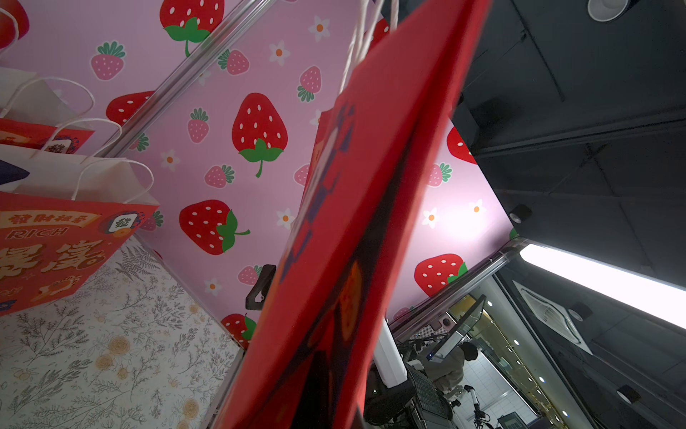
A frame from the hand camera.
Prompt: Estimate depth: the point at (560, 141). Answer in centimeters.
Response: The camera is 187.8 cm from the point at (560, 141).

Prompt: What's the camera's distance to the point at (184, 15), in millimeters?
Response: The point at (184, 15) sits about 556 mm away.

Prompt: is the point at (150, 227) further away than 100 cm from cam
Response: No

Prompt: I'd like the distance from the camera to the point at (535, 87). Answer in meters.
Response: The point at (535, 87) sits about 2.088 m away.

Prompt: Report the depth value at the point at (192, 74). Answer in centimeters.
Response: I'd say 66.7 cm.

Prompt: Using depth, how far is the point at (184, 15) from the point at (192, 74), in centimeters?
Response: Around 13.6 cm.

